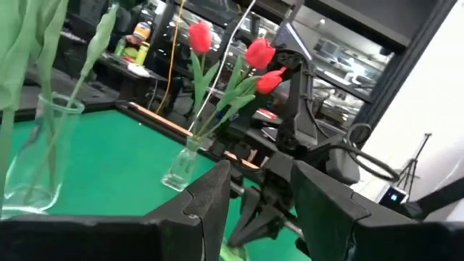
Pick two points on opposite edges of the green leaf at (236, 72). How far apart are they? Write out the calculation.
Actual span ≈ 5.8 cm
Opposite edges: (230, 91), (241, 60)
Apparent span = sqrt((241 - 230)^2 + (91 - 60)^2) = 33 px
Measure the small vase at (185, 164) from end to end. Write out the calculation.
Actual span ≈ 11.8 cm
Opposite edges: (171, 187), (200, 141)
Apparent span = sqrt((200 - 171)^2 + (187 - 141)^2) = 54 px
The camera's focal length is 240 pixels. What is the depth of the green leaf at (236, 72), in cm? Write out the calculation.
Distance from the camera = focal length * actual span / apparent span = 240 * 5.8 / 33 = 42.2 cm
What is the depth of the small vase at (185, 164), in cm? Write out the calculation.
Distance from the camera = focal length * actual span / apparent span = 240 * 11.8 / 54 = 52.4 cm
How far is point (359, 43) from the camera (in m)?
3.56
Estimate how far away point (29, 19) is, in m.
0.20
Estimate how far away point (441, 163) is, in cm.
295.3
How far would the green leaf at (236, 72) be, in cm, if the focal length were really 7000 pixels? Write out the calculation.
Distance from the camera = focal length * actual span / apparent span = 7000 * 5.8 / 33 = 1230.3 cm
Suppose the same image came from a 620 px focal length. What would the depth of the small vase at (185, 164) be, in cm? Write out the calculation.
Distance from the camera = focal length * actual span / apparent span = 620 * 11.8 / 54 = 135.5 cm
